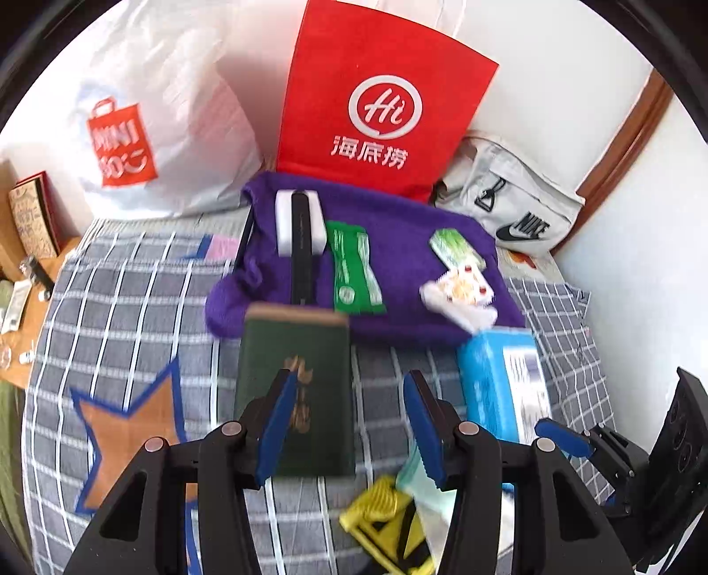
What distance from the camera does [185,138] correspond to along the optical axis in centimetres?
17.5

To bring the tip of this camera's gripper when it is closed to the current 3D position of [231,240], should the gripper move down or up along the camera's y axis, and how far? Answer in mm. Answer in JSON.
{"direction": "up", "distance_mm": 111}

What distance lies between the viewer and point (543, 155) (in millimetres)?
412

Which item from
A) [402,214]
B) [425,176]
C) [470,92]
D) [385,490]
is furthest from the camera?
[402,214]

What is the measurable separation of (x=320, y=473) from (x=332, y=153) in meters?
0.331

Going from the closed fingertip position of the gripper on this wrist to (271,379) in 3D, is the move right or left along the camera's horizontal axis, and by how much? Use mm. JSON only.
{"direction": "left", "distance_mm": 49}

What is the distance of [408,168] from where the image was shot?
32.4 cm

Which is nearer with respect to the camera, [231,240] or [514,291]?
[231,240]

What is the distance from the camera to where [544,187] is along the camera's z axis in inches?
13.75

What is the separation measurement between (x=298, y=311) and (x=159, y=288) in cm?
16.4

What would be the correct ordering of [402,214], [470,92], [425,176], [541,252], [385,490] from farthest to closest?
[541,252] → [402,214] → [425,176] → [470,92] → [385,490]

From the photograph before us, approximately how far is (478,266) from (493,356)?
0.149m

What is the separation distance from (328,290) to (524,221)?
36.1cm

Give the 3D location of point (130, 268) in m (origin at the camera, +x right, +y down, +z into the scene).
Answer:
(-0.242, -0.043, 0.226)

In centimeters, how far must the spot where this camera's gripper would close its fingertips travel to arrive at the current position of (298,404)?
5.1

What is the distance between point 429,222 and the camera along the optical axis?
0.377 metres

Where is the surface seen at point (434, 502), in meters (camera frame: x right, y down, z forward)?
(0.069, 0.157, 0.170)

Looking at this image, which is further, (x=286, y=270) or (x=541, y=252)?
(x=541, y=252)

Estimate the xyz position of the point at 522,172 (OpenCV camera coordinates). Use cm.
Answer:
(27.4, -21.4, 32.7)

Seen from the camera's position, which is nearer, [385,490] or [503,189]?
[385,490]

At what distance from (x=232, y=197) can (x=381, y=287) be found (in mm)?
208

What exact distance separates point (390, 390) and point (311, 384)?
103 mm

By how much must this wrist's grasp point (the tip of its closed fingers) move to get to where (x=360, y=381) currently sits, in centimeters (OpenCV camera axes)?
(1.1, 3.4, 11.3)

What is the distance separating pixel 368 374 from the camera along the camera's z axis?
250mm

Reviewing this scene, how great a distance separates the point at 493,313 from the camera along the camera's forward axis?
27.2cm

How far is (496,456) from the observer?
0.062m

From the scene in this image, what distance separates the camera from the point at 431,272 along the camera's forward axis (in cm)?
34.1
